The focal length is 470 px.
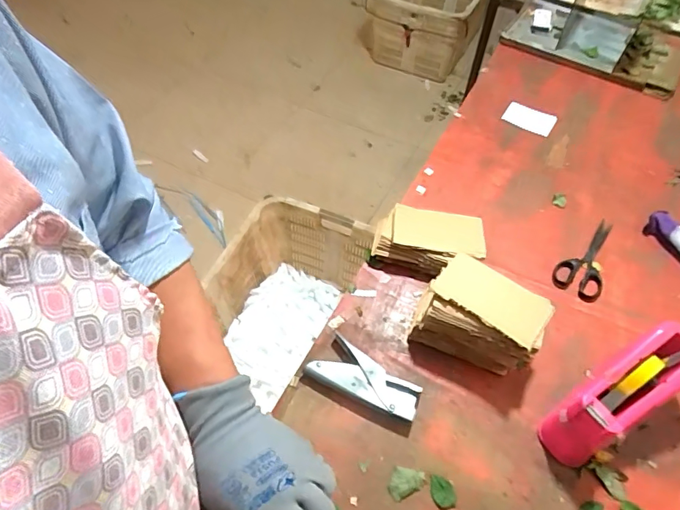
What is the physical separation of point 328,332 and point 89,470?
0.46 m

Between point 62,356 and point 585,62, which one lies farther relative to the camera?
point 585,62

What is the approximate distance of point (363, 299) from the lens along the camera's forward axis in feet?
2.33

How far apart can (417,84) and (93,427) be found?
2193 mm

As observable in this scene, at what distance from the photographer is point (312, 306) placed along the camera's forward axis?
154.1 cm

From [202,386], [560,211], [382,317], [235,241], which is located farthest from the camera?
[235,241]

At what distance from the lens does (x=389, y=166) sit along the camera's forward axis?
1.96 m

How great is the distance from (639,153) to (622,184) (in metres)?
0.11

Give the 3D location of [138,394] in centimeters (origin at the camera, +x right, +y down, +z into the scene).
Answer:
(-11.3, 7.8, 26.5)

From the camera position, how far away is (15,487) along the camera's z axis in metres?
0.19

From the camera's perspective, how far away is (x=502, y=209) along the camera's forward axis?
804mm

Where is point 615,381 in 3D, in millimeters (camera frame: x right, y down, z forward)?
(329, 151, 562)

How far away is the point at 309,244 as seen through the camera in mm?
1522

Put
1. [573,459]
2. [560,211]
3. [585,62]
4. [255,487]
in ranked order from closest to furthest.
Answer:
[255,487]
[573,459]
[560,211]
[585,62]

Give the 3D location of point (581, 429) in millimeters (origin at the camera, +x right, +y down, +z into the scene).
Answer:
(271, 196, 528)

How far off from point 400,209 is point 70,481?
0.61 meters

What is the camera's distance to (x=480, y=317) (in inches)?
23.11

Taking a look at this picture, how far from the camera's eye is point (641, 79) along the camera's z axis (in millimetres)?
988

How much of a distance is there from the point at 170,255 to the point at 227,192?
155.6cm

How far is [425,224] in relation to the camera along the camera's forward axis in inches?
28.98

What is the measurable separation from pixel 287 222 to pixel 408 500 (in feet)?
3.30

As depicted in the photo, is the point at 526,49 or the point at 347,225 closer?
the point at 526,49

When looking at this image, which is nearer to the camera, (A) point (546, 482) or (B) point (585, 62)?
(A) point (546, 482)
